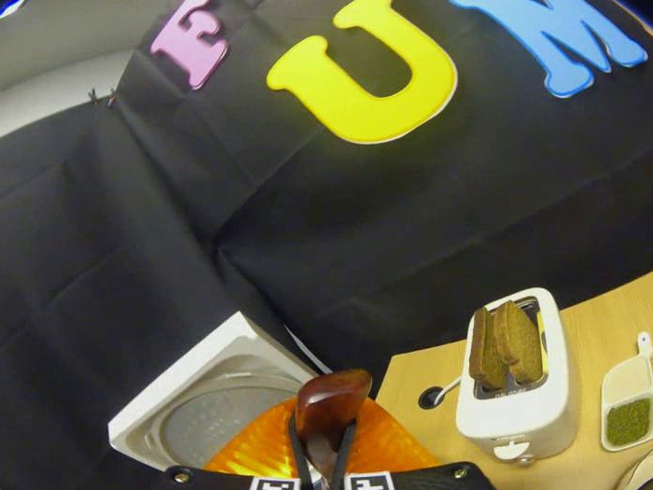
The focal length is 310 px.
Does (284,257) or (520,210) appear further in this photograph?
(284,257)

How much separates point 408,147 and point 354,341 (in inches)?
20.25

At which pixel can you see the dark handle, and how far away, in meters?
[329, 398], 0.088 meters

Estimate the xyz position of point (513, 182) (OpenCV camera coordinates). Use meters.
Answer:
(0.325, -0.130, 0.439)

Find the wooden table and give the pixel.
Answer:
(437,373)

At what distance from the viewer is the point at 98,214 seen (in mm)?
673

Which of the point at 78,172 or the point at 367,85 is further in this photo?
the point at 78,172

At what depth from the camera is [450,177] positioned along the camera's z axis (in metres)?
0.494

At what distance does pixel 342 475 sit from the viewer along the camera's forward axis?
6.3cm

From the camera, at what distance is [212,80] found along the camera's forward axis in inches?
21.90

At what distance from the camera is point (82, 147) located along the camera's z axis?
2.049 feet

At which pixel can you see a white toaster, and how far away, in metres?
(515, 414), 0.207 metres

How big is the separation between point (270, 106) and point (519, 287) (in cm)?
66.3

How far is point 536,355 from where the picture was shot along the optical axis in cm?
24.1

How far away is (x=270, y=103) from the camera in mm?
554

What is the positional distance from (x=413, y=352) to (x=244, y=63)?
84.0cm

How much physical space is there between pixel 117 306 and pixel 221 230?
1.367 ft

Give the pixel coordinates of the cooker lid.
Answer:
(203,406)

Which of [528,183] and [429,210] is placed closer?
[528,183]

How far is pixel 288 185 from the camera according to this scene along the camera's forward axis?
24.16 inches

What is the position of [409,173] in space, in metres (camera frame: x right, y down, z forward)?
(0.151, -0.151, 0.524)
